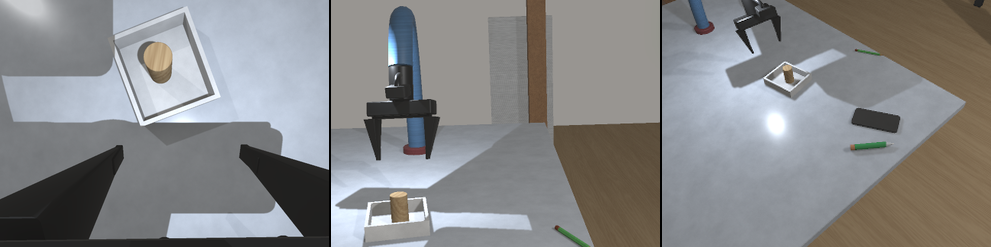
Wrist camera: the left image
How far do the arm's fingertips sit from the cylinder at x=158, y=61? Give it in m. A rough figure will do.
0.11 m.
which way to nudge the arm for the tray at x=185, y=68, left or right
Right.
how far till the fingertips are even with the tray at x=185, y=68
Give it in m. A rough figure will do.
0.13 m.
